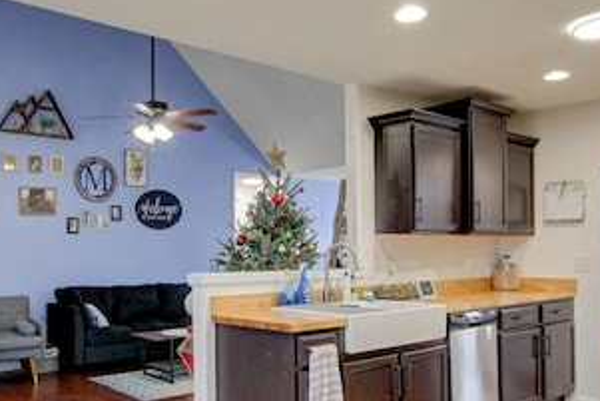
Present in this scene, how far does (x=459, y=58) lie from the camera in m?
3.97

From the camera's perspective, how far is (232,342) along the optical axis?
3225 millimetres

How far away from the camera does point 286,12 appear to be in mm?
3109

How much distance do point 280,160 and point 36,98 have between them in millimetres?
3458

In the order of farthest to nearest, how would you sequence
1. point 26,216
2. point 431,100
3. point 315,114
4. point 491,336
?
point 315,114 → point 26,216 → point 431,100 → point 491,336

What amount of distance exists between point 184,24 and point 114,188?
164 inches

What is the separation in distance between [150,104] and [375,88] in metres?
2.08

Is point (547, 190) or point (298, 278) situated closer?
point (298, 278)

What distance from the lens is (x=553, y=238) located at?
17.7ft

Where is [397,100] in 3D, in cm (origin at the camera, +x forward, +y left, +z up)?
(479, -71, 73)

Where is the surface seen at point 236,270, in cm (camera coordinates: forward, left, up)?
(379, 41, -44)

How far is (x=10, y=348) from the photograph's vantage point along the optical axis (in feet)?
17.8

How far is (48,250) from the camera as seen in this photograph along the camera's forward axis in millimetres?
6390

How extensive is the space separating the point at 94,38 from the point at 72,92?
0.73 metres

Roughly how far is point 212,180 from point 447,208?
4.11 m

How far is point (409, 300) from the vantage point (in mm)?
4303

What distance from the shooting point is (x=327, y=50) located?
372cm

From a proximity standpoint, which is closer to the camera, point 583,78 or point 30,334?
point 583,78

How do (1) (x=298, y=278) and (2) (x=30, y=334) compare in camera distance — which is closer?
(1) (x=298, y=278)

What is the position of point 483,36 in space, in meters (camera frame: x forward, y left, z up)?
(3.57, -0.98, 0.88)

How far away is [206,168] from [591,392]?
499 centimetres

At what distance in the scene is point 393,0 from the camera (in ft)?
9.90

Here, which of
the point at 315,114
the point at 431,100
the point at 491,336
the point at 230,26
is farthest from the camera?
the point at 315,114
